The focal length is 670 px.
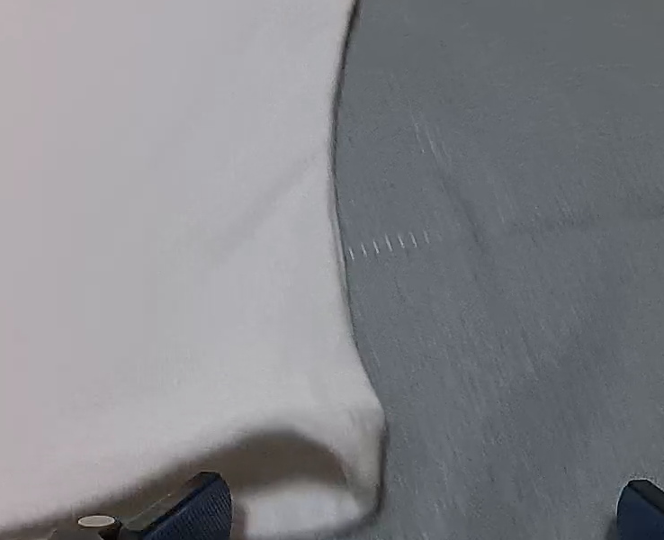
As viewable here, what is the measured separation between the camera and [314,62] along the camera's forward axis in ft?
0.87

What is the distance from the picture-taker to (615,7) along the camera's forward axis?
0.951ft

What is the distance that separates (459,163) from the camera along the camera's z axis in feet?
0.76

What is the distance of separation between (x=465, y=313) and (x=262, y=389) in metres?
0.06

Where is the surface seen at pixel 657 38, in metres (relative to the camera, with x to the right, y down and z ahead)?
(0.147, -0.112, 0.275)

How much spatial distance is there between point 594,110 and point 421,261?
0.340 ft

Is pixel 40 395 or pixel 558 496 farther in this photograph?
pixel 40 395

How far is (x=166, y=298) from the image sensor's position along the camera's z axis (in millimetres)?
204

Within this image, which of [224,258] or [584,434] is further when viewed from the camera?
[224,258]

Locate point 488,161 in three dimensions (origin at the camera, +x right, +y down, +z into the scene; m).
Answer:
(0.054, -0.039, 0.232)

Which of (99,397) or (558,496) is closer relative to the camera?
(558,496)

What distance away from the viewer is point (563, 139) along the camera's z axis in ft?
0.78

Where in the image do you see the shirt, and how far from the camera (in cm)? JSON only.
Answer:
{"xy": [26, 146], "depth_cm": 25.4}

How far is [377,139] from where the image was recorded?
24.0cm

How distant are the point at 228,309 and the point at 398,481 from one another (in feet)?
0.23

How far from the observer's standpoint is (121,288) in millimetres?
208

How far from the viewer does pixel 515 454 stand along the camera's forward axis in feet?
0.55

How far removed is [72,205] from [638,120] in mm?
217
